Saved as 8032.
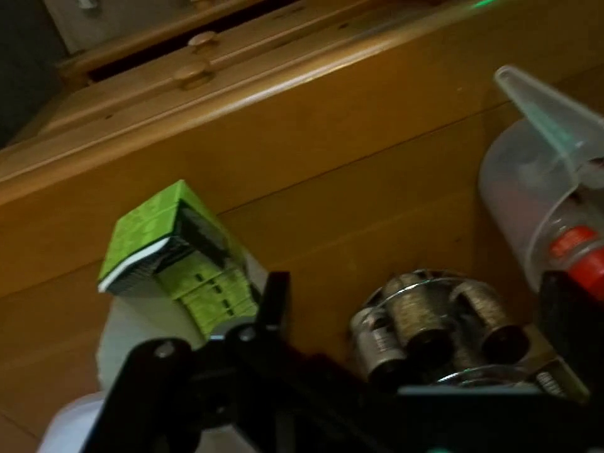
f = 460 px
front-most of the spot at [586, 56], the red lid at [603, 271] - the red lid at [603, 271]
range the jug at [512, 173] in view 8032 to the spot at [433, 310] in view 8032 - 145 millimeters
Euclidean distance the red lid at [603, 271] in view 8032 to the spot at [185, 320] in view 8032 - 341 millimeters
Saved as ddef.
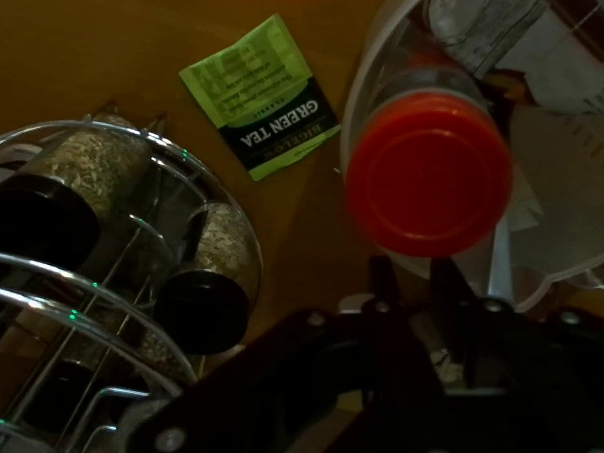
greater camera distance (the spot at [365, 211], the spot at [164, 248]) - the spot at [164, 248]
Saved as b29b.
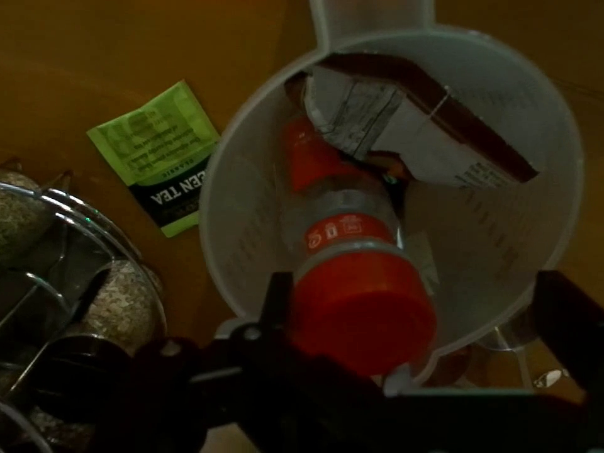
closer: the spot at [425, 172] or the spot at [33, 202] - the spot at [425, 172]
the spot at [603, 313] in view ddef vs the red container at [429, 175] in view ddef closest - the red container at [429, 175] in view ddef
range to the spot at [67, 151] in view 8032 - 462 millimeters
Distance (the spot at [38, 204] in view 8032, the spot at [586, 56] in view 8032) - 474 millimeters
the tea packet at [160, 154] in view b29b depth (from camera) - 278 millimeters
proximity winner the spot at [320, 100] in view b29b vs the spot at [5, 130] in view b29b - the spot at [320, 100] in view b29b
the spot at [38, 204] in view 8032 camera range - 393 millimeters
